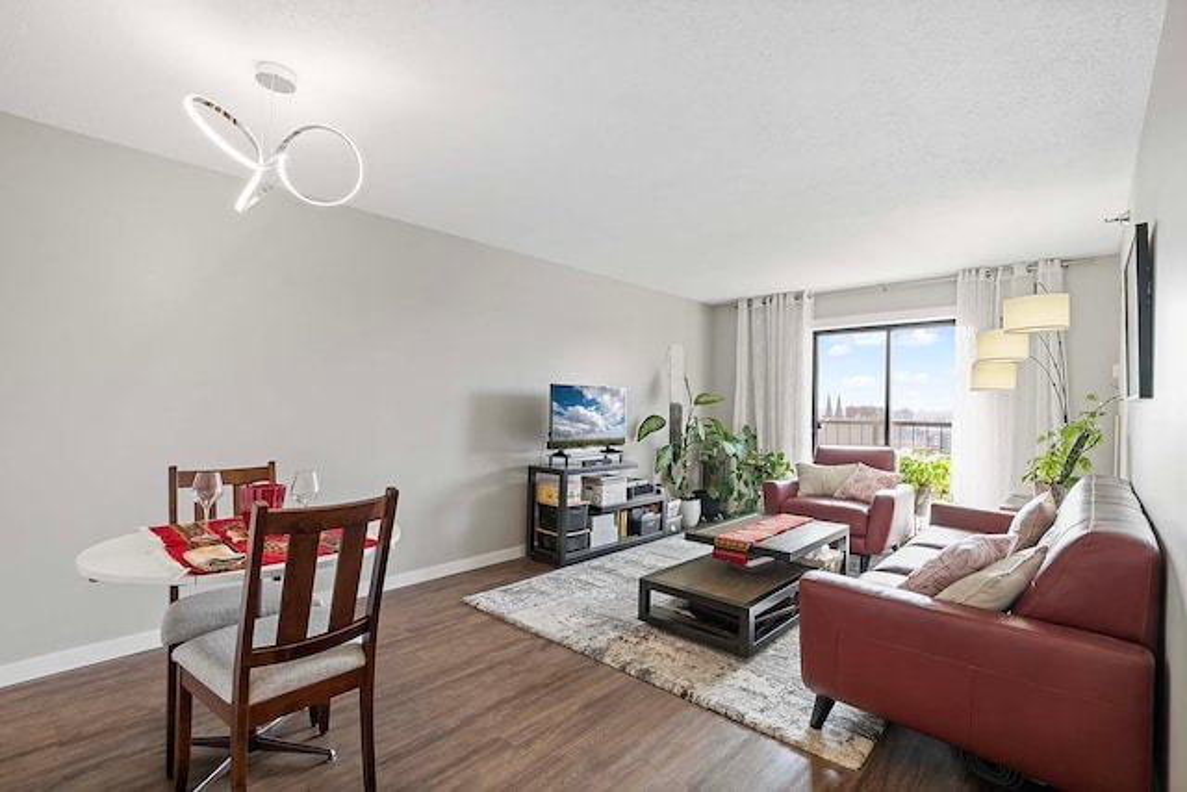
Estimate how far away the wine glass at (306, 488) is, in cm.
203.9
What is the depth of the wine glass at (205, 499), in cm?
202.3
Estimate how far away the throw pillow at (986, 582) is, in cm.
188.0
